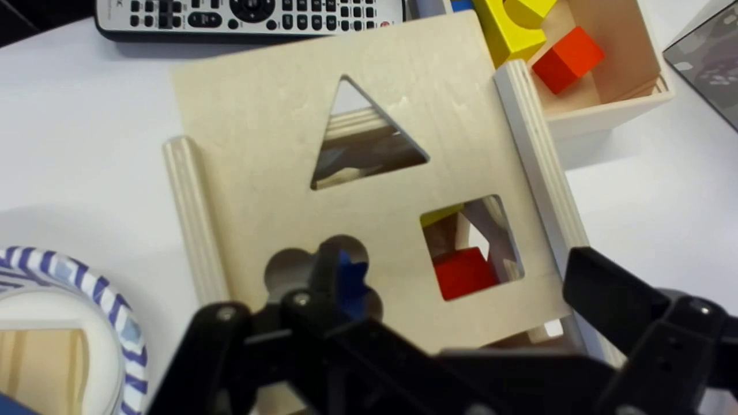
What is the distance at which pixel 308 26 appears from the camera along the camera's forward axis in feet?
0.98

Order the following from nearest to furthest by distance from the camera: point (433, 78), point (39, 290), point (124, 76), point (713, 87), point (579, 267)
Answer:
point (579, 267) → point (433, 78) → point (39, 290) → point (124, 76) → point (713, 87)

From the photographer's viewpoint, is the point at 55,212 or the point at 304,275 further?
the point at 55,212

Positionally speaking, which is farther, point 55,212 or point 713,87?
point 713,87

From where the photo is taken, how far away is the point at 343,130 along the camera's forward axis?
16.9 cm

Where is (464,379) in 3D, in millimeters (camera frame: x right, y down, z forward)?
(17, 32, 79)

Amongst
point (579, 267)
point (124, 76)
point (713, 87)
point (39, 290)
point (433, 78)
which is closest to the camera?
point (579, 267)

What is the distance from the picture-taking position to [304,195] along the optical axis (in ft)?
0.51

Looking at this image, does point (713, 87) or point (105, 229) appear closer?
point (105, 229)

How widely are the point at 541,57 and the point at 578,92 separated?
0.04 m

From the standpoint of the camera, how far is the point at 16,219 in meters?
0.27

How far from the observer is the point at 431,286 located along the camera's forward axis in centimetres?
15.9

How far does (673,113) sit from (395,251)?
30.9 cm

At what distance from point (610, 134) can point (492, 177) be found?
0.709 ft

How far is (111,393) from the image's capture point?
258 mm

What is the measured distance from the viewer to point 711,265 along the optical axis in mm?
323

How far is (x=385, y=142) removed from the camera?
17.4 centimetres

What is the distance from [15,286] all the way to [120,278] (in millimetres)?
56

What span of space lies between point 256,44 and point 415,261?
0.22m

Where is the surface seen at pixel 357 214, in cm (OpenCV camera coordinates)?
(-0.6, 0.2, 15.9)

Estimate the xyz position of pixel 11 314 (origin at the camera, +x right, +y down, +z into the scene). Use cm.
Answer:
(-22.1, 6.5, 25.9)

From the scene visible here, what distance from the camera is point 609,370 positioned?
0.09 m

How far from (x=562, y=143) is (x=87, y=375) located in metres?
0.36
